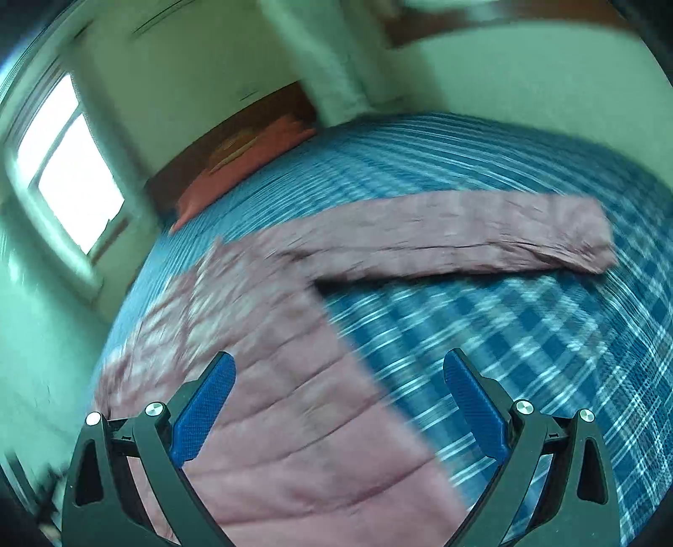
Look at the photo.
**Question:** I'm checking: pixel (x=162, y=232) further than 1 metre from the camera?
**Answer:** Yes.

**Question:** Which lies at the greater depth: pixel (x=535, y=186) or pixel (x=250, y=239)?
**Answer:** Pixel (x=250, y=239).

**Question:** Measure pixel (x=250, y=239) to pixel (x=162, y=232), straight line.
**Answer:** 1.499 metres.

**Question:** Do you think pixel (x=248, y=370) or pixel (x=479, y=352) is closer to the camera?
**Answer:** Pixel (x=479, y=352).

**Question:** Pixel (x=356, y=360) is it farther from camera than pixel (x=529, y=343)?
**Answer:** Yes.

**Question:** Distance, pixel (x=479, y=352) to pixel (x=535, y=186)?
**Answer:** 0.267 metres.

